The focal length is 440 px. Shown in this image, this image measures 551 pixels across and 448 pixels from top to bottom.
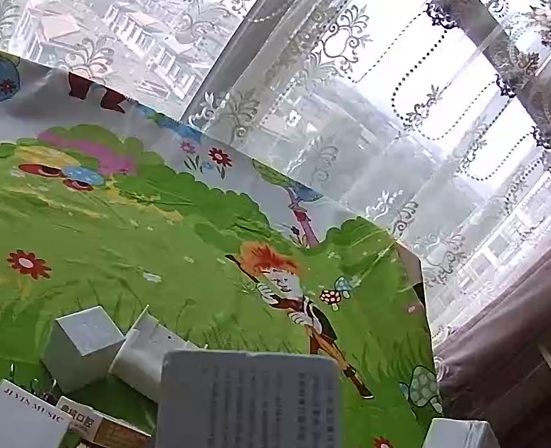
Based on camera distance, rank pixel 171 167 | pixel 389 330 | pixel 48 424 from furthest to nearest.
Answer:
1. pixel 171 167
2. pixel 389 330
3. pixel 48 424

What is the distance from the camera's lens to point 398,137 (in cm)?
86.2

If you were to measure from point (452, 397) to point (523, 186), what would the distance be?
2.125 ft

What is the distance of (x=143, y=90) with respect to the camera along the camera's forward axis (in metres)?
0.69

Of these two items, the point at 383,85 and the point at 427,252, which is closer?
the point at 383,85

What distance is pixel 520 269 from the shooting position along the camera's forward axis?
1122mm

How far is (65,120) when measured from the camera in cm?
57.8

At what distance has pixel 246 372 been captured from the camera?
0.08 metres

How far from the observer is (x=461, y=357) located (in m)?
1.14

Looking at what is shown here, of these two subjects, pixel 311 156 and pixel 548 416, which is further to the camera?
pixel 548 416

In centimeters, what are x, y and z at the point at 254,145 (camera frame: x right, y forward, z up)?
(-3.7, 80.2, 14.5)

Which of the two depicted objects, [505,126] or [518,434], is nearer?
[505,126]

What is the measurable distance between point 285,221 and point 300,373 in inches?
25.86

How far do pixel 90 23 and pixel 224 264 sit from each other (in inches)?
17.11

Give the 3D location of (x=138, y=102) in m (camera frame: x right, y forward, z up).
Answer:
(-0.216, 0.676, 0.206)

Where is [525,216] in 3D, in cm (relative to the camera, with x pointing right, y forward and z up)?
(69.3, 108.3, 5.4)

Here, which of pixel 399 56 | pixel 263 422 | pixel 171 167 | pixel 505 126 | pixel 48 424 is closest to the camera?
pixel 263 422

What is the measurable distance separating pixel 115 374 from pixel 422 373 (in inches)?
15.76

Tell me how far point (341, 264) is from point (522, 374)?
1.01 m

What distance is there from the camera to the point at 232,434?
0.239 ft

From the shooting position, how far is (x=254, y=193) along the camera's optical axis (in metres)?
0.74

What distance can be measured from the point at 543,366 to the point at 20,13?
1738 mm

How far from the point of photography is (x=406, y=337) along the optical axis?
560 mm
